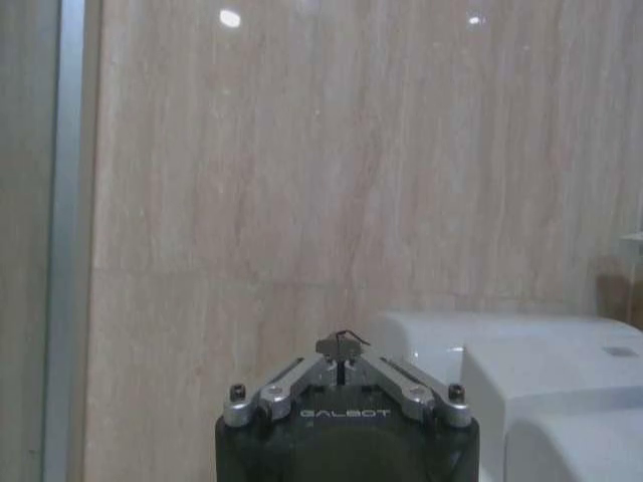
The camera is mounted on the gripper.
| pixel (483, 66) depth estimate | 0.568 m |
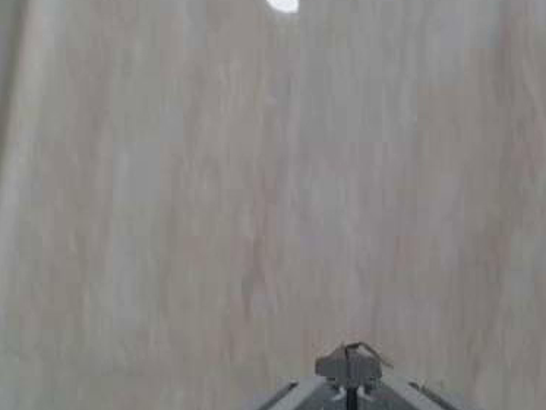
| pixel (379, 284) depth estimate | 0.341 m |
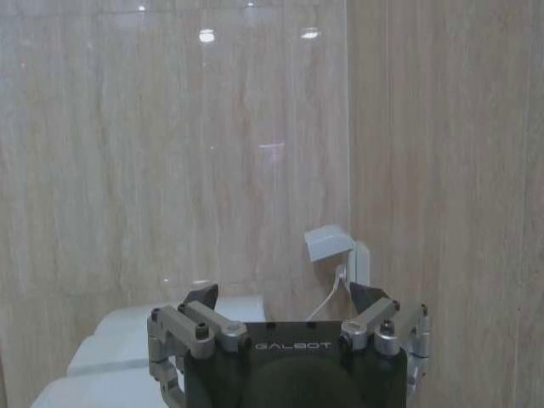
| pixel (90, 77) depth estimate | 0.754 m |
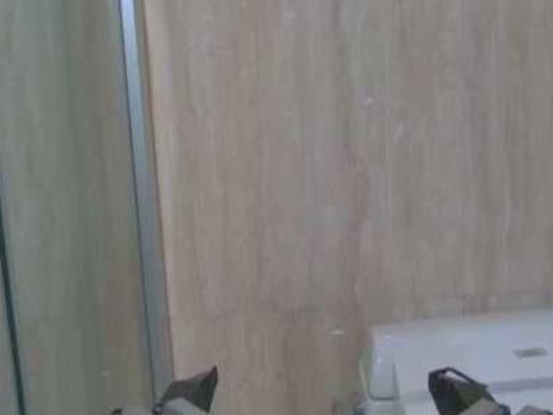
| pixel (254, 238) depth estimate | 0.839 m |
